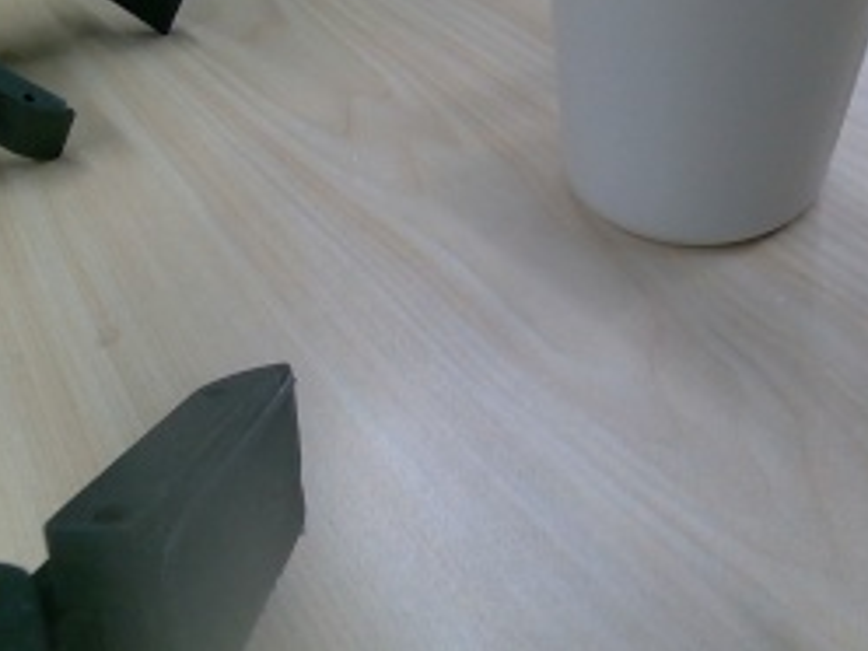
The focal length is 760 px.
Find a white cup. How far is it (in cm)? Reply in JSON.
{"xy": [715, 78], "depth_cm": 15.4}
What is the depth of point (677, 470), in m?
0.15
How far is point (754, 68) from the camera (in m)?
0.15
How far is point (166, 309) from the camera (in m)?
0.19
